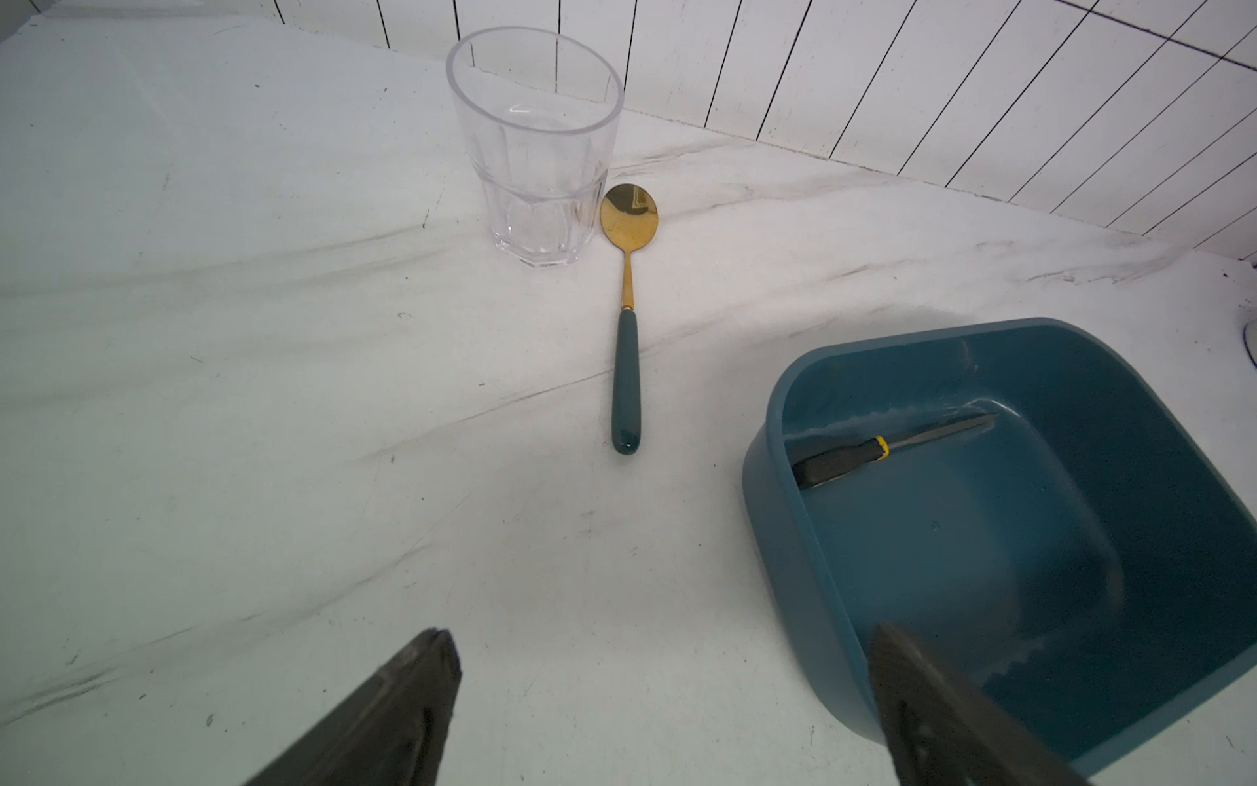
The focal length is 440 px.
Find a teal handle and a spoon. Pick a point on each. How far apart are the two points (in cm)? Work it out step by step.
Teal handle: pixel (626, 383), depth ≈ 23.8 cm
Spoon: pixel (630, 217), depth ≈ 28.9 cm
Gap across the image ≈ 10.3 cm
Depth gap = 28.9 - 23.8 = 5.1 cm
Straight-line distance = √(gap across the image² + depth gap²) = √(10.3² + 5.1²) = 11.5 cm
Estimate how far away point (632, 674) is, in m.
0.19
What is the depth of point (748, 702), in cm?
19.1
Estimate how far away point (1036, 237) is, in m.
0.42
